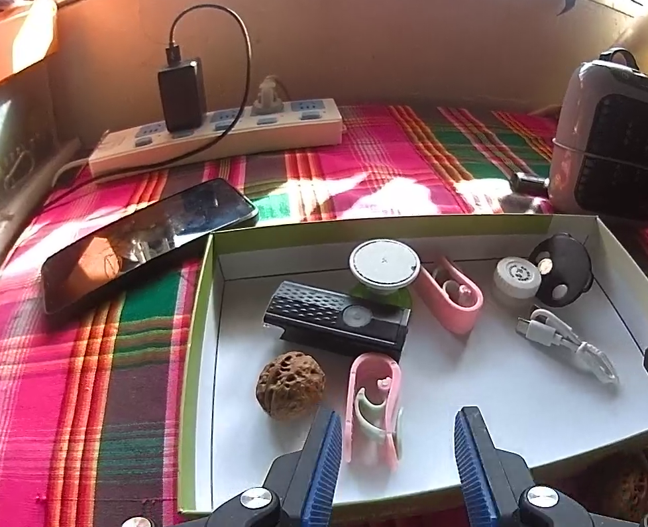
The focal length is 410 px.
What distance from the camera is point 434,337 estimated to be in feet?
0.65

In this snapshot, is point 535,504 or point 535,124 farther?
point 535,124

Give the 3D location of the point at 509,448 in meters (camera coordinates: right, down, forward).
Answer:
(0.078, 0.079, 0.149)

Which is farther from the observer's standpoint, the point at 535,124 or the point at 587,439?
the point at 535,124

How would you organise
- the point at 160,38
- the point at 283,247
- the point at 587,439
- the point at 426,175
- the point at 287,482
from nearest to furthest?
the point at 287,482 < the point at 587,439 < the point at 283,247 < the point at 426,175 < the point at 160,38

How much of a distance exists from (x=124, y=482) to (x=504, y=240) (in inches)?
9.59

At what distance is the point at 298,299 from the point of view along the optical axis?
0.622 feet

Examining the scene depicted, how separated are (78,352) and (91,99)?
41.9 centimetres

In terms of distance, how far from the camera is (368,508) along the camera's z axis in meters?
0.11

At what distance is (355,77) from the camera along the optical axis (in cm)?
48.7

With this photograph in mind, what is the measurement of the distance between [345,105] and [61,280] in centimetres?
38.0

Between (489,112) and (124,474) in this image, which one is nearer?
(124,474)

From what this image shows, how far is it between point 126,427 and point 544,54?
609mm

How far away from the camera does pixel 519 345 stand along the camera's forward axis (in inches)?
7.54

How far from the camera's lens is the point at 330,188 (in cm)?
31.4

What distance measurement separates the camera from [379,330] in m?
0.17

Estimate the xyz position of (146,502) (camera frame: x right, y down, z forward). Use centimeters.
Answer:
(-8.1, 9.6, 14.1)

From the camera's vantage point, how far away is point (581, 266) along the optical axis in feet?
0.64

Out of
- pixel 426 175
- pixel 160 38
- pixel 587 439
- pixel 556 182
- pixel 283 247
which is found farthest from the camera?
pixel 160 38

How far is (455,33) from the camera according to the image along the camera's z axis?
44.9 cm

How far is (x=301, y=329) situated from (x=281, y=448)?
5.3 cm

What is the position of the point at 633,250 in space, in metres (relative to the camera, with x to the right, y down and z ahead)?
(0.240, -0.018, 0.254)

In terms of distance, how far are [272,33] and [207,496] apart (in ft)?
1.60
